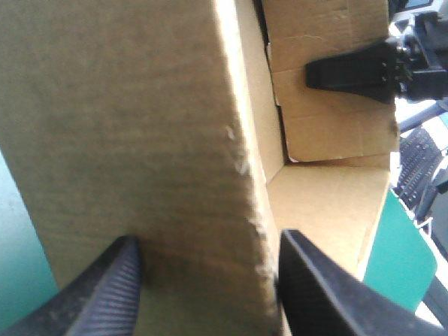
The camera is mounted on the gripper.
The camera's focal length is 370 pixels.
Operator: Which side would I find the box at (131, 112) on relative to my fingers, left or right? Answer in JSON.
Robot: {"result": "left"}
